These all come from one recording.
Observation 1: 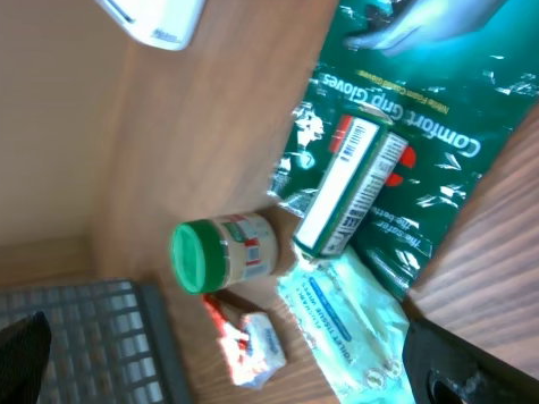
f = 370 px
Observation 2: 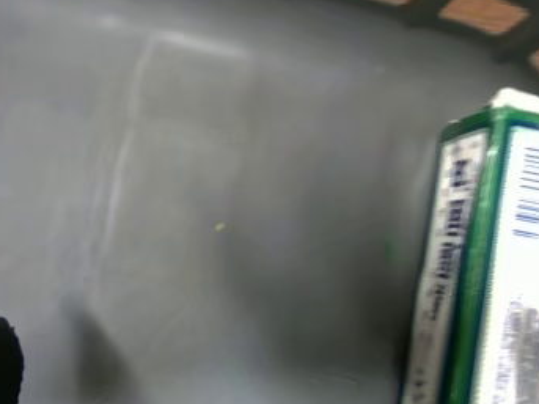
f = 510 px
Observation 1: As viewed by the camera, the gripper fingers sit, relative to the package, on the left.
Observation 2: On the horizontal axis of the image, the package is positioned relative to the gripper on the right.
